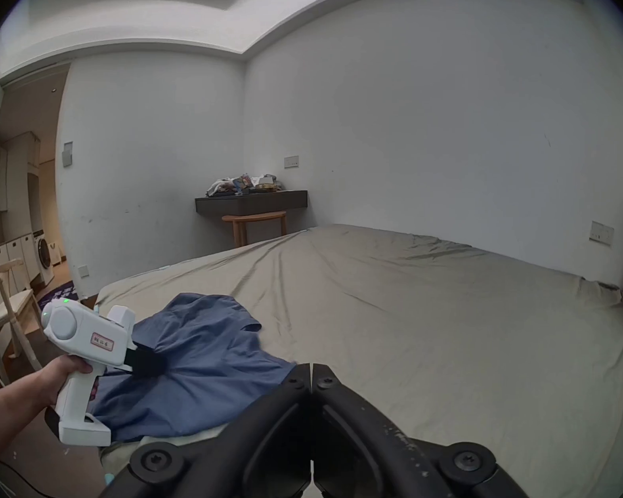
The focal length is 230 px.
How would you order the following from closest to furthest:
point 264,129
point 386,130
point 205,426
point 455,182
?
1. point 205,426
2. point 455,182
3. point 386,130
4. point 264,129

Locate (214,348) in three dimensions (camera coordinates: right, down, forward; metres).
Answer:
(-0.185, 0.184, 0.371)

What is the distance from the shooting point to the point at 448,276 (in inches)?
26.57

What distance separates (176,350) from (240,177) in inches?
60.57

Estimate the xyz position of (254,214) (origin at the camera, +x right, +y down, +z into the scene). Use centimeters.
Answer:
(-38.2, -23.3, 148.1)

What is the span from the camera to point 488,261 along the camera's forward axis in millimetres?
805

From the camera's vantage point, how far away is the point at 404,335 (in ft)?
1.329

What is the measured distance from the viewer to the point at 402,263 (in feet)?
2.648

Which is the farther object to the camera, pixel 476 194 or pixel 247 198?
pixel 247 198

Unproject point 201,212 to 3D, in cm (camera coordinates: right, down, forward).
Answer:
(-103.5, -35.6, 196.5)

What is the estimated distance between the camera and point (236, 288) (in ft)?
2.092

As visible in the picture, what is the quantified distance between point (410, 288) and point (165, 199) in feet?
6.933

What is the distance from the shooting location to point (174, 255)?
1.935 m

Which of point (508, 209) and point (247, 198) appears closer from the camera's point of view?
point (508, 209)

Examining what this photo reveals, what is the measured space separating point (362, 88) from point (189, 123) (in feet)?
5.337

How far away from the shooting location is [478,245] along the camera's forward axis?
39.18 inches

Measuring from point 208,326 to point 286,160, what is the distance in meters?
1.732

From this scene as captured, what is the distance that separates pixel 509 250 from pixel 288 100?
1.959 meters

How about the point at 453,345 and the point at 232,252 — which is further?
the point at 232,252

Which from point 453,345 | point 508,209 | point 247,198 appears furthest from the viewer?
point 247,198

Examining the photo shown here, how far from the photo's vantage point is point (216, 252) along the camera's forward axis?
2272 mm

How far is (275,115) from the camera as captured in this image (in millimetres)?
1850

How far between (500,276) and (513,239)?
41.4 centimetres
